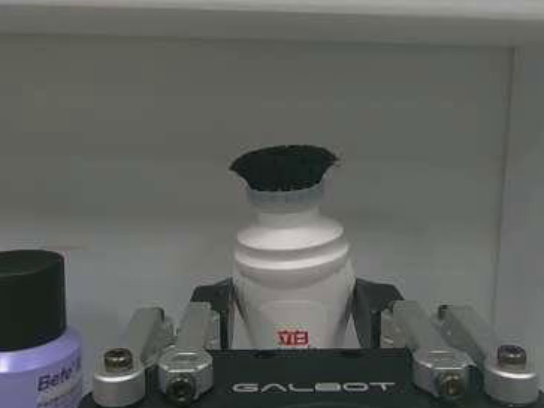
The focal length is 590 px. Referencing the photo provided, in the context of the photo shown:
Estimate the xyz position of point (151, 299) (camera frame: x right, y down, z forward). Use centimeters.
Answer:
(-5.5, 4.3, 27.0)

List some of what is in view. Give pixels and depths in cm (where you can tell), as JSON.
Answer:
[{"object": "white bottle", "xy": [292, 253]}, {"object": "purple bottle", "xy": [15, 396], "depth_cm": 19.7}]

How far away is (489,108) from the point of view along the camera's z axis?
262 millimetres

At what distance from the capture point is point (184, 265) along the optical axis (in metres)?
0.270

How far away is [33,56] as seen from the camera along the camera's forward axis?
0.251m

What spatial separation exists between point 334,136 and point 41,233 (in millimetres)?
139

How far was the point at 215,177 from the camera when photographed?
26.4cm

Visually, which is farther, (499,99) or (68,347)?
(499,99)

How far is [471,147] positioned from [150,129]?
0.145 meters

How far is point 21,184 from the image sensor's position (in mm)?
261

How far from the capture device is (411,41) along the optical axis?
237 millimetres

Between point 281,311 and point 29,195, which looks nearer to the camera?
point 281,311

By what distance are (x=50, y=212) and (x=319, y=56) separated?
14.0 centimetres

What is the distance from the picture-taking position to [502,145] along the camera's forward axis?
26.5 centimetres

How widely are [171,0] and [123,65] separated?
9.7cm

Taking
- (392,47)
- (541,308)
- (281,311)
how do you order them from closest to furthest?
1. (281,311)
2. (541,308)
3. (392,47)

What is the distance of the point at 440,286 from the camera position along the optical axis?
0.277 metres

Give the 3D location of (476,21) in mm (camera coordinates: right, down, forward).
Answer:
(62, -56, 175)
